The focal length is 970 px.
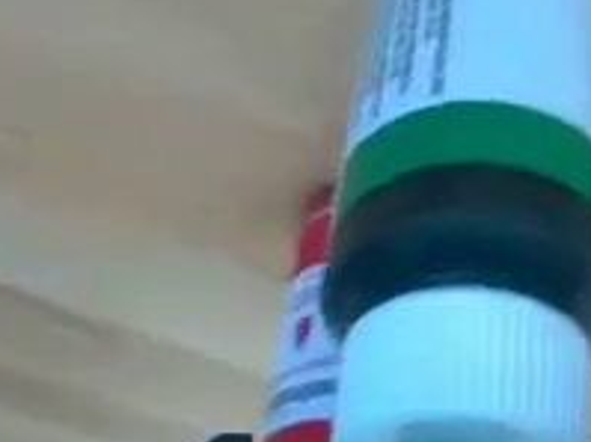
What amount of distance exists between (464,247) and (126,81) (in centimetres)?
10.8

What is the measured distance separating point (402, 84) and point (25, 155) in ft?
0.395

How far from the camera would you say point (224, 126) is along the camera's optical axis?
19.4 cm

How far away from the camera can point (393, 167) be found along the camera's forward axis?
10.9 centimetres

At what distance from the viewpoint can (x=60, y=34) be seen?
0.603ft

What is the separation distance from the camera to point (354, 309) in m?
0.105

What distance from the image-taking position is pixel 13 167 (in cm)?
21.8

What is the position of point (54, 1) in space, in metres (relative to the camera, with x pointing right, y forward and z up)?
(-0.042, 0.177, 0.038)

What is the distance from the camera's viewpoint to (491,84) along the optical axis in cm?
11.1

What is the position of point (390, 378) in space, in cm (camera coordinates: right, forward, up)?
(0.9, 9.4, -1.6)

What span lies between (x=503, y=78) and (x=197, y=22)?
78mm

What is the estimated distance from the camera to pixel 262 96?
18.9cm

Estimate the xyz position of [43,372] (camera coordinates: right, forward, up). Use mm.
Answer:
(-75, 289, -46)

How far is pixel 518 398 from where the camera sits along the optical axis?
0.292 feet

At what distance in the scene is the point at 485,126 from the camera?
107 millimetres
